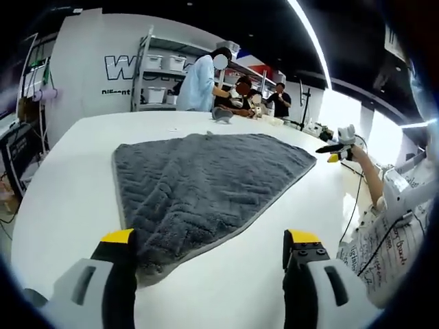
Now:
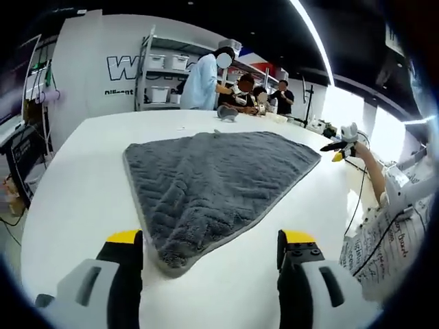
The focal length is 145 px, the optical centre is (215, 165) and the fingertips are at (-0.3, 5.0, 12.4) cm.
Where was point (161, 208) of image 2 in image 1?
[142, 212]
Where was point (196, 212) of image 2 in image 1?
[175, 217]
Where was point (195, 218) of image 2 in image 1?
[173, 224]
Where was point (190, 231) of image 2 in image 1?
[167, 237]
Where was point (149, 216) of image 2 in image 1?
[130, 220]
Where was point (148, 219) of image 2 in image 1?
[128, 222]
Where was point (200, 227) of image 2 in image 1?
[178, 234]
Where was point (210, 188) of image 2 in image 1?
[194, 192]
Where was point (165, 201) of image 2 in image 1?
[147, 204]
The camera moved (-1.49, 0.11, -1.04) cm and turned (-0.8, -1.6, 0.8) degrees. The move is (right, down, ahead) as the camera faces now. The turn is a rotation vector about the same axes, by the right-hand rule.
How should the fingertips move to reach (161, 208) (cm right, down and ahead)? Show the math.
Match in image 1: (142, 212)
Lens distortion: too large to triangulate
Depth by eye ≈ 15.8 cm
Right of the camera ≈ -6.4 cm
Down from the camera ≈ 5.1 cm
Offset = (right, down, depth) - fingertips = (-6.4, 5.1, 15.8) - (-0.3, 5.0, 12.4) = (-6.1, 0.1, 3.4) cm
Between the fingers? no
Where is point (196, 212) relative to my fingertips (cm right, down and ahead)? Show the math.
Match in image 1: (175, 217)
Lens distortion: too large to triangulate
Depth by eye ≈ 15.1 cm
Right of the camera ≈ -2.1 cm
Down from the camera ≈ 5.0 cm
Offset = (right, down, depth) - fingertips = (-2.1, 5.0, 15.1) - (-0.3, 5.0, 12.4) = (-1.8, 0.0, 2.7) cm
Between the fingers? no
